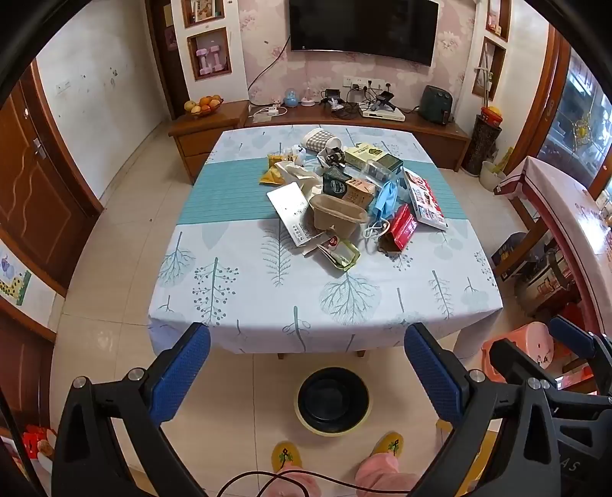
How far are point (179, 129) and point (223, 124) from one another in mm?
305

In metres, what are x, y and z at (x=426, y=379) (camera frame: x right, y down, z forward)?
(0.052, 0.052, 0.082)

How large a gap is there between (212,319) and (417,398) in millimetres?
919

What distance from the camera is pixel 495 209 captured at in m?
1.451

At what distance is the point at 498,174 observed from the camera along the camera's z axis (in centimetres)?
149.1

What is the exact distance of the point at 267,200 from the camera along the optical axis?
0.486 metres

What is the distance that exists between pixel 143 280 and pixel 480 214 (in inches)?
91.59

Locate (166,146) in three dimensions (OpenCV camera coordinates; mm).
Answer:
(-1502, -1217, 2029)

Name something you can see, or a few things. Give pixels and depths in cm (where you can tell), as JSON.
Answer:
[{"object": "window", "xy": [581, 115]}, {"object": "table", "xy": [268, 306], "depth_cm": 35.5}, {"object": "floor tiles", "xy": [115, 268], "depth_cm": 118.3}]

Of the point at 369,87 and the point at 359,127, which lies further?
the point at 369,87

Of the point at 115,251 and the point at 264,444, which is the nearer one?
the point at 264,444

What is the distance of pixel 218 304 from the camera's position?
0.357 metres

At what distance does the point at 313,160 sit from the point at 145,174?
202.1 centimetres

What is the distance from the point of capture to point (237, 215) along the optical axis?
465 mm

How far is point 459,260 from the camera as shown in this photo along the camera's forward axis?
39.4 centimetres

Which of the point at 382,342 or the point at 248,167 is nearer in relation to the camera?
the point at 382,342

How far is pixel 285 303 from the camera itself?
14.07 inches

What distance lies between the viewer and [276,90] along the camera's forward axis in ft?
4.829
